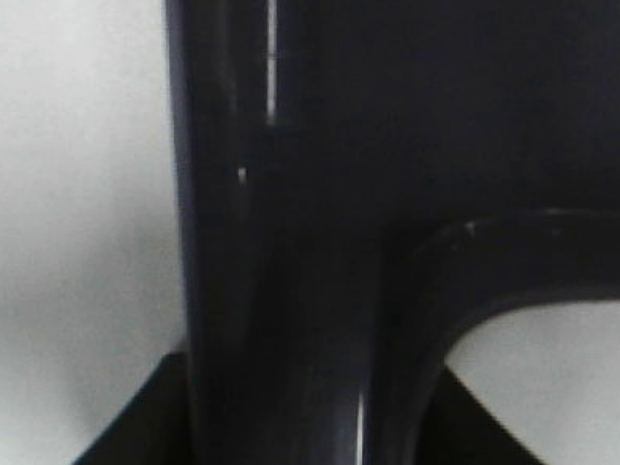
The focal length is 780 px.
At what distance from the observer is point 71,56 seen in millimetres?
116

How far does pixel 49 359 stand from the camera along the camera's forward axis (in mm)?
139

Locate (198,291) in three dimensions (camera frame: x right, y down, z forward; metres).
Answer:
(-0.018, 0.009, 0.124)

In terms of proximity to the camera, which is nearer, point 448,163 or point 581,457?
point 448,163

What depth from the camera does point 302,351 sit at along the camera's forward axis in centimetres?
12.4

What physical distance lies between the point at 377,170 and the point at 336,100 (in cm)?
1.2

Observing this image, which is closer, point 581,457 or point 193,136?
point 193,136

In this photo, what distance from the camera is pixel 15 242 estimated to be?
129 mm

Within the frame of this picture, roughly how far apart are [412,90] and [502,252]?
29 mm

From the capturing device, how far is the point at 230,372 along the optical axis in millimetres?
126

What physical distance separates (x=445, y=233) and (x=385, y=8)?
0.115 feet

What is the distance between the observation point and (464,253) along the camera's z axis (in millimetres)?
121

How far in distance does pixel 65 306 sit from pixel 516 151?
0.079 m

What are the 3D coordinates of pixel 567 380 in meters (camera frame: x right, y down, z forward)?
(0.046, 0.026, 0.142)

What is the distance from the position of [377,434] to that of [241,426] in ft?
0.073

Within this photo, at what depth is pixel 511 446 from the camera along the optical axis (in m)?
0.091

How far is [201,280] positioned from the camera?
12.3 cm

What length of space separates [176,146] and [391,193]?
0.110 ft

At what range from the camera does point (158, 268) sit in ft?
0.427

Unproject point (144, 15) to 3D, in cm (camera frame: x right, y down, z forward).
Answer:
(-2.4, -3.2, 11.2)
